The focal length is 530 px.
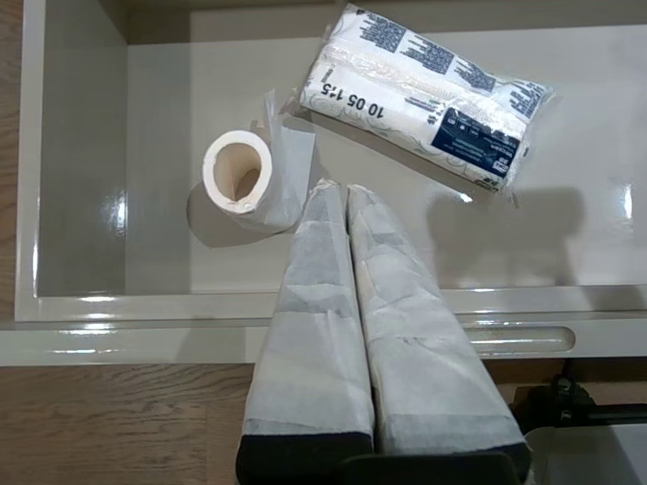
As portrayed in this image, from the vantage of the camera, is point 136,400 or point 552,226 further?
point 136,400

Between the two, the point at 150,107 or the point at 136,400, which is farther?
the point at 136,400

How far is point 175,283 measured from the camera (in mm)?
482

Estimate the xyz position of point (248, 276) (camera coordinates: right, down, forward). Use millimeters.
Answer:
(-70, 31, 484)

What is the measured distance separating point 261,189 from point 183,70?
7.73 inches

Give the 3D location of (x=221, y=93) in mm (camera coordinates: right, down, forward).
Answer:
(-100, -145, 505)

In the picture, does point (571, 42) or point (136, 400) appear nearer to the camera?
point (571, 42)

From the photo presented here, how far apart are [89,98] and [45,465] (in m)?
0.72

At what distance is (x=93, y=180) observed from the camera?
1.382ft

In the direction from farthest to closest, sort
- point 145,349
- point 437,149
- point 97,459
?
1. point 97,459
2. point 437,149
3. point 145,349

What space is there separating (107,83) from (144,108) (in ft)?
0.17

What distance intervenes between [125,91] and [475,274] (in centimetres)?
37.1

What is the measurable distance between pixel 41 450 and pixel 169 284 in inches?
23.46

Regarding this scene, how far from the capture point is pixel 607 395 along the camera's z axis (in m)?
0.87

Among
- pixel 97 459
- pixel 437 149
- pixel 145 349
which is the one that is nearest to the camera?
pixel 145 349

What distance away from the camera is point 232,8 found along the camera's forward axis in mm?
511

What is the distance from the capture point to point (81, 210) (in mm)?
397

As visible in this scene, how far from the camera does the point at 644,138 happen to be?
506mm

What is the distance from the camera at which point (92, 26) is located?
1.369ft

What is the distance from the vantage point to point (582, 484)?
2.013 feet

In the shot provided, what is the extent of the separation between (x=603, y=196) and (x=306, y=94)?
29.0 cm

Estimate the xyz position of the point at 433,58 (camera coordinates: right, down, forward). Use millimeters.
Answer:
(96, -163, 467)

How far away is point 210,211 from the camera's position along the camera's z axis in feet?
1.61
